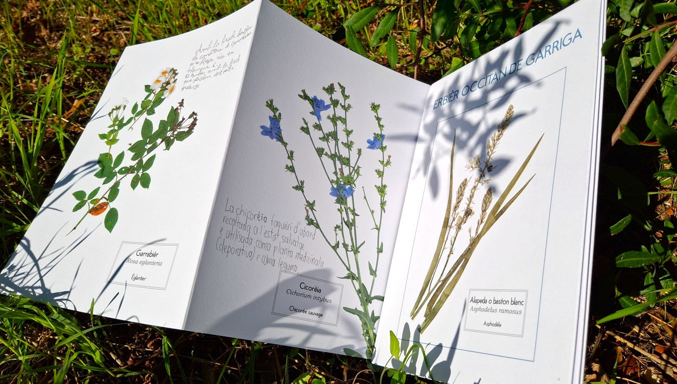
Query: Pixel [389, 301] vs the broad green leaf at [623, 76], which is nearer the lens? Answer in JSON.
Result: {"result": "broad green leaf at [623, 76]"}
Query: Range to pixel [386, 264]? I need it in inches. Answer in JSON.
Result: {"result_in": 17.4}
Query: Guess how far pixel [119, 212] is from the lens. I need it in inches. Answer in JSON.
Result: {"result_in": 17.0}
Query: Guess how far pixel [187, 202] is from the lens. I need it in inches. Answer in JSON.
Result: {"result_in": 15.3}
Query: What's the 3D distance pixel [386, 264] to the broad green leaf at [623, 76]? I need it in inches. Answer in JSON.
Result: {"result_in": 9.0}
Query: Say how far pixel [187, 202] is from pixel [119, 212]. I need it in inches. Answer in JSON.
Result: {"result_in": 3.2}
